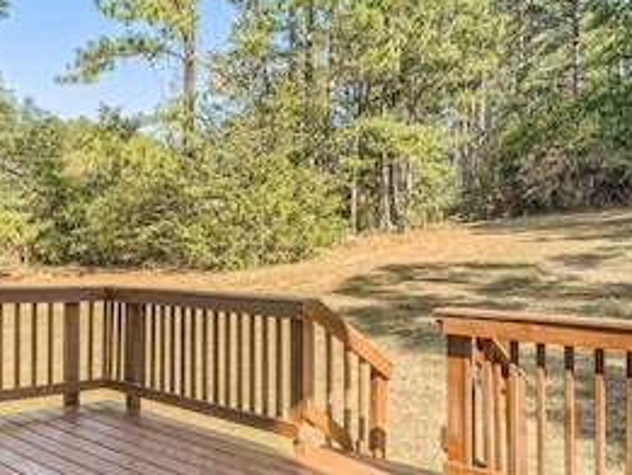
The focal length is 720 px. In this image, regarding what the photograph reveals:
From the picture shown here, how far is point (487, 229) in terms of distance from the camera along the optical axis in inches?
589

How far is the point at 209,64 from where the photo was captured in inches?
558

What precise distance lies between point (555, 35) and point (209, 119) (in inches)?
621

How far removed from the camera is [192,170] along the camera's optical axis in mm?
12895

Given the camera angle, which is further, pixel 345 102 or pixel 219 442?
pixel 345 102

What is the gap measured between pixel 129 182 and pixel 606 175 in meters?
11.3

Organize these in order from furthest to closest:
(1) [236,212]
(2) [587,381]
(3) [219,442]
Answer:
(1) [236,212]
(2) [587,381]
(3) [219,442]

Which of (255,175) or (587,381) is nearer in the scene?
(587,381)

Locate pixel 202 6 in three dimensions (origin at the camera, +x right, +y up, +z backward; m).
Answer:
(-2.16, 4.59, -14.82)

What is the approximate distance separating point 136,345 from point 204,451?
43.3 inches

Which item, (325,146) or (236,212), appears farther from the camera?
(325,146)

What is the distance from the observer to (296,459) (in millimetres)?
3880

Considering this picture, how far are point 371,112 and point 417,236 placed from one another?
317 cm

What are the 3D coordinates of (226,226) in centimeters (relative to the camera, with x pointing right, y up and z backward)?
(-146, 18, -1265)

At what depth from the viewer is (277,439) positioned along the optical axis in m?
5.45

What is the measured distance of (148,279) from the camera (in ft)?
41.3

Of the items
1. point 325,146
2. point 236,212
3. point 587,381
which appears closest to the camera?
point 587,381

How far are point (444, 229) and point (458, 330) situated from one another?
13054mm

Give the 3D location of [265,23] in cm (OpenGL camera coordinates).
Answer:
(-88, 409, -1405)

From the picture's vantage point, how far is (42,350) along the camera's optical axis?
358 inches

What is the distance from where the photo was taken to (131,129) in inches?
554

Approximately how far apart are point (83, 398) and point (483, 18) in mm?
12417

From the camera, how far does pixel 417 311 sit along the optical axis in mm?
7890
